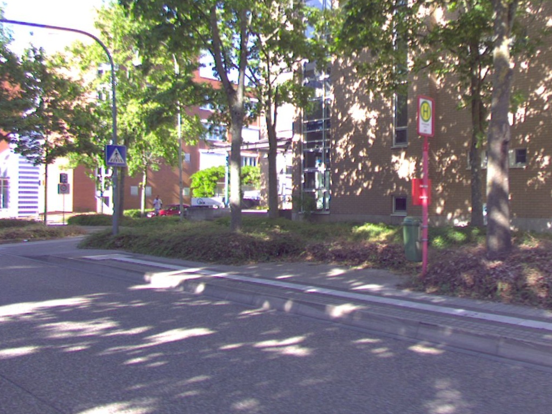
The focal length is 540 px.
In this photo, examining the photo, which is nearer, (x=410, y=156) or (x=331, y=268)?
(x=331, y=268)

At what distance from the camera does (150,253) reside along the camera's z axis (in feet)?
45.2

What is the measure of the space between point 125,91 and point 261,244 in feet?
62.5

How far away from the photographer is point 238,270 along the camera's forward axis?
10396 mm

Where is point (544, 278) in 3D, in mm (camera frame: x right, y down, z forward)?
(3565, 926, 6875)

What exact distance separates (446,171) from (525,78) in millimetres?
4207

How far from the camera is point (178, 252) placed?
13287 millimetres

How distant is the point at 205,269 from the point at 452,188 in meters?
11.9

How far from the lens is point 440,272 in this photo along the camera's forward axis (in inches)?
324

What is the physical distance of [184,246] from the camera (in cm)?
1323

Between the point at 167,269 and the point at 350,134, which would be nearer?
the point at 167,269

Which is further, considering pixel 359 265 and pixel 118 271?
pixel 118 271

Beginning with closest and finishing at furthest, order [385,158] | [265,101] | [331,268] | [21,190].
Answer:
[331,268], [265,101], [385,158], [21,190]

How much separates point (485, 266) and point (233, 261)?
5.65 m

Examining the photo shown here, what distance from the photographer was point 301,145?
24725mm

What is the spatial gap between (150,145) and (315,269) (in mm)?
24670

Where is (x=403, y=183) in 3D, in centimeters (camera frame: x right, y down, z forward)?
(493, -88, 2040)

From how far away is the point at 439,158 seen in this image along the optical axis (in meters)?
19.7

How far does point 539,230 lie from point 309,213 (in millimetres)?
9511

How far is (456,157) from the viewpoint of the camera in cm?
1926

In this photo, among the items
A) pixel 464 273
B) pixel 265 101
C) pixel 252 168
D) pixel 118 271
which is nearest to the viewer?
pixel 464 273

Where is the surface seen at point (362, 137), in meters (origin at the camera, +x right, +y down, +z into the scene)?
(3.59, -2.76, 21.88)

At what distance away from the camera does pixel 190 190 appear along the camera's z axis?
202 ft
